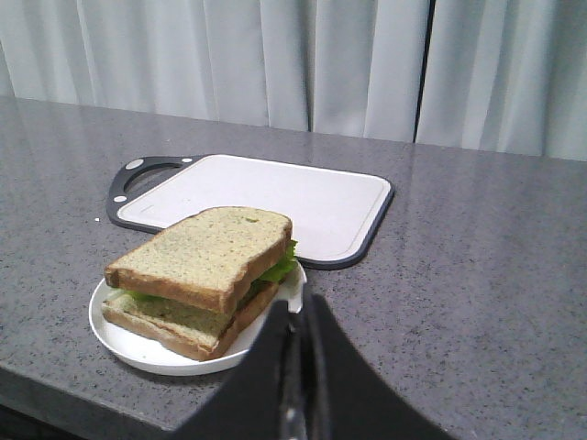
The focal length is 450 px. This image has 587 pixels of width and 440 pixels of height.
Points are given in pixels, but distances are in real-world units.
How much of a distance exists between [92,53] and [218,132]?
35.4cm

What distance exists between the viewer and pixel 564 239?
50.4 cm

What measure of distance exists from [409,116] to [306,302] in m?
0.72

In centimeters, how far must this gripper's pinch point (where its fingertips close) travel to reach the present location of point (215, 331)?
24.2

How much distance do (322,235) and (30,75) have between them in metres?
0.92

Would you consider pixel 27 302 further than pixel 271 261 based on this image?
Yes

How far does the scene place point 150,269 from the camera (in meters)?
0.35

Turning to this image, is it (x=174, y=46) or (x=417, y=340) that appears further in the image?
(x=174, y=46)

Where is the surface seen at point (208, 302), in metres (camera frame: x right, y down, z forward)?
(-0.057, 0.064, 0.314)

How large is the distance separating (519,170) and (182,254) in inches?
21.48

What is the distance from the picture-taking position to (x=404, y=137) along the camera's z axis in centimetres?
80.2

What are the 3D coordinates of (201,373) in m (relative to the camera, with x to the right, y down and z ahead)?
(-0.064, 0.117, 0.325)

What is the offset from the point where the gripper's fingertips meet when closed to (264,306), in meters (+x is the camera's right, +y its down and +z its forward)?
(-0.026, 0.052, 0.275)

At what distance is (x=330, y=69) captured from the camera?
0.80m

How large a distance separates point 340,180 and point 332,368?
1.856 ft

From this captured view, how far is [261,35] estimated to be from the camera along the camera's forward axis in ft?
2.67

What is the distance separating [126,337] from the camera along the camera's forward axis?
364 mm

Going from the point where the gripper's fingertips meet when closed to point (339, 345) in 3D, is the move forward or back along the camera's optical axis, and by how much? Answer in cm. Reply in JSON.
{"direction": "back", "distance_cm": 2.9}

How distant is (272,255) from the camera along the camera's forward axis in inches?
14.51

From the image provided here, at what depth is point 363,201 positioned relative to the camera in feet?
1.89

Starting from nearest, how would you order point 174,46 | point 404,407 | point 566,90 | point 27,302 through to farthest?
point 404,407 → point 27,302 → point 566,90 → point 174,46

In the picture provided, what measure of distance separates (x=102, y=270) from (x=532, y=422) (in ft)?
1.28

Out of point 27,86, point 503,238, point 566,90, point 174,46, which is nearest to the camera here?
point 503,238

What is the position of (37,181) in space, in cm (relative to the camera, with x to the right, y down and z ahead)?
(-36.6, -4.0, 65.8)

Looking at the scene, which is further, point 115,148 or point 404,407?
point 115,148

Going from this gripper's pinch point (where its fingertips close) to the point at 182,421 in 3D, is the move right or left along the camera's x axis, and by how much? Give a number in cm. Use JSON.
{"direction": "left", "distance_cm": 7.5}

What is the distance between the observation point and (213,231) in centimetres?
39.8
